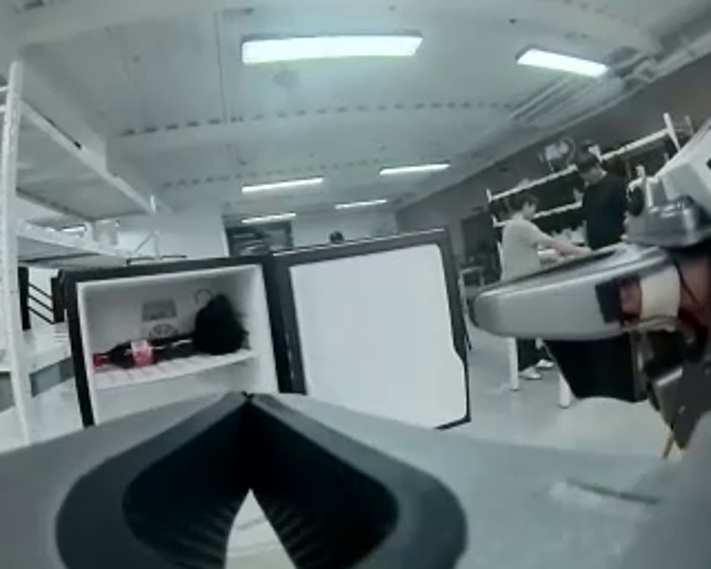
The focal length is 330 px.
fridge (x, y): x=167, y=347
